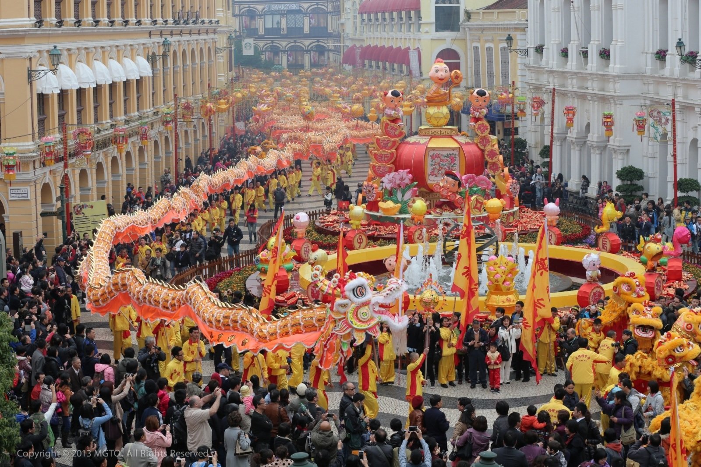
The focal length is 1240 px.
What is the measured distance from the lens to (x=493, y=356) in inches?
772

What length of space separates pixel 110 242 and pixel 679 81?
58.7ft

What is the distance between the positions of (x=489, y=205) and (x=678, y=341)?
14.4m

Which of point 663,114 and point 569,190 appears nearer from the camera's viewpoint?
point 663,114

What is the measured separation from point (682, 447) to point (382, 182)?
2098 cm

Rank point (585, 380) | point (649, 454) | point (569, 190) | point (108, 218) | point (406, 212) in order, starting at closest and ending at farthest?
point (649, 454), point (585, 380), point (108, 218), point (406, 212), point (569, 190)

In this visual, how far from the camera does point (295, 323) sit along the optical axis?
731 inches

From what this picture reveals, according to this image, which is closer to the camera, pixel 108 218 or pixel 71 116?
pixel 108 218

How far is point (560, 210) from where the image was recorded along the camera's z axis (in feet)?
116

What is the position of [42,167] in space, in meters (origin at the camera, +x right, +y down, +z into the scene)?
(-8.23, -1.77, 33.12)

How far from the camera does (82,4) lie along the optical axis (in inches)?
1563

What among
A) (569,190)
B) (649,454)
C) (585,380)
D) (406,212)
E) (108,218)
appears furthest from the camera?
(569,190)

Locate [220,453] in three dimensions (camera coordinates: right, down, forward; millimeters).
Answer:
(-1603, 2708, 15258)

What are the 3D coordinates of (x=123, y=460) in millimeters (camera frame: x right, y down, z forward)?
(-2501, 2496, 13656)

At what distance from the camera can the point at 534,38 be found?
5169 cm

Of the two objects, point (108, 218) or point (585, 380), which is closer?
point (585, 380)

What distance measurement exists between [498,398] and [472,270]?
2.88 m

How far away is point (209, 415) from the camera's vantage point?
14.9 m

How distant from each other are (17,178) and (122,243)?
14.4ft

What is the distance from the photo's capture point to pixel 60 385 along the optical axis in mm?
16641

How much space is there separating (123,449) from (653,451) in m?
5.87

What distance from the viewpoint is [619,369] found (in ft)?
56.0

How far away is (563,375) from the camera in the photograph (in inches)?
821
